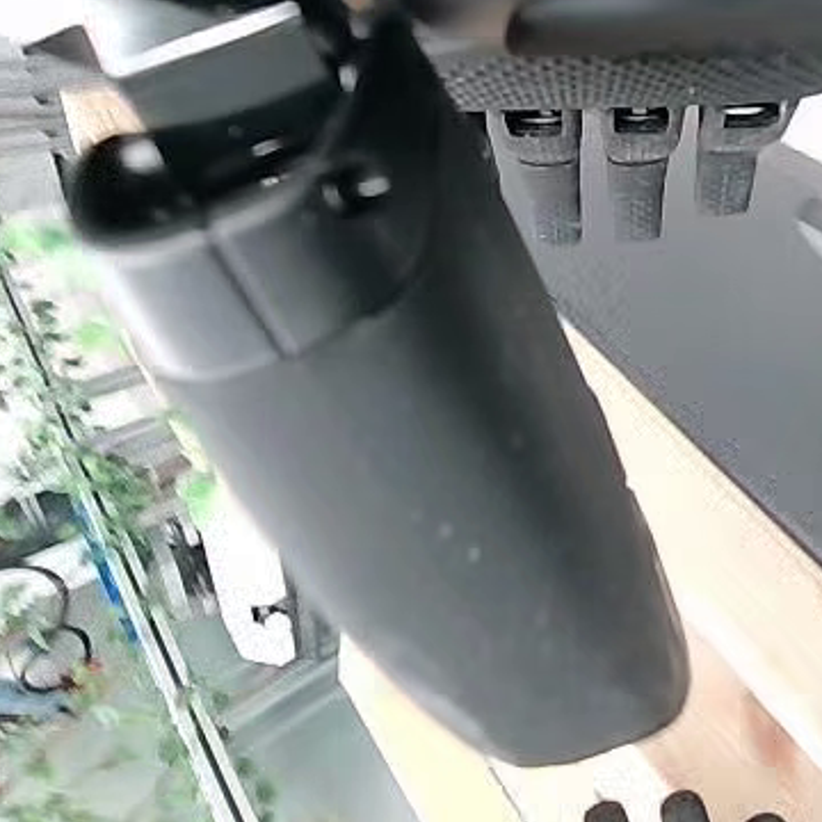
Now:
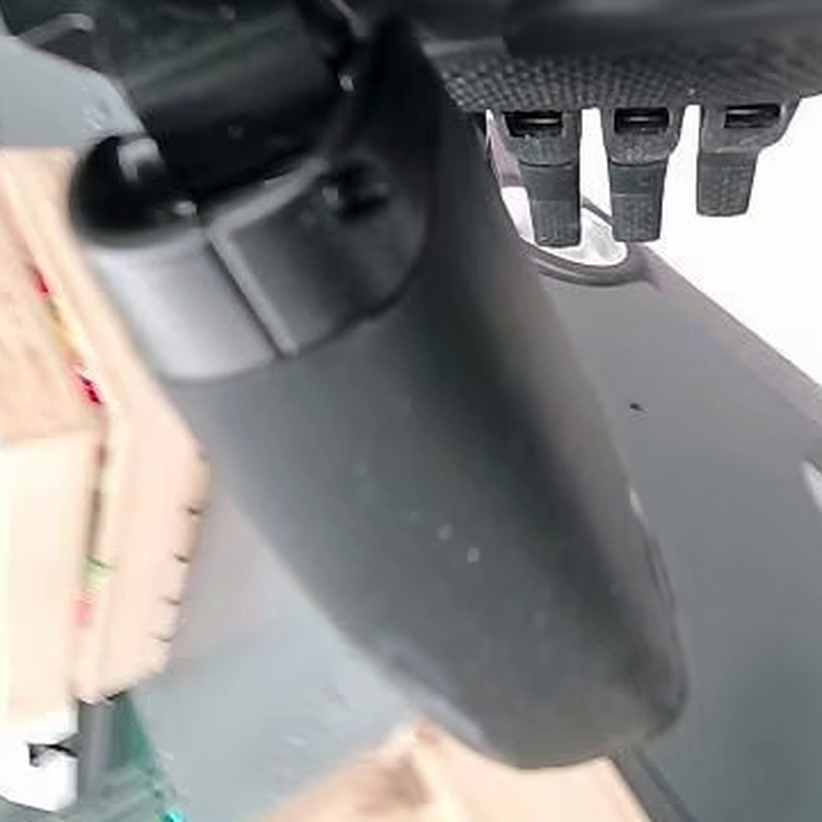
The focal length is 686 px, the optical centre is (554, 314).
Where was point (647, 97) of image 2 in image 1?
on the gripper
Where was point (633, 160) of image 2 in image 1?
on the gripper
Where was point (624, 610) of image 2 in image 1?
on the gripper
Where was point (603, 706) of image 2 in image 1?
on the gripper
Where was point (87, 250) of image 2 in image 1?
on the gripper
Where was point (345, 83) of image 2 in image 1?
on the gripper
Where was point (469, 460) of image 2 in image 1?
on the gripper
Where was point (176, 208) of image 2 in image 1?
on the gripper
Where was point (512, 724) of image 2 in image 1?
on the gripper
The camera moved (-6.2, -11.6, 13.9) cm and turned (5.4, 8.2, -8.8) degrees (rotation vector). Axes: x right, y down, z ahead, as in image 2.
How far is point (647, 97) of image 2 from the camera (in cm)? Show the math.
Same point in image 1: it moves with the camera, so can't triangulate
Depth by eye ≈ 8.7 cm
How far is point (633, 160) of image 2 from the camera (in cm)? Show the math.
Same point in image 1: it moves with the camera, so can't triangulate
Depth by eye ≈ 14.3 cm
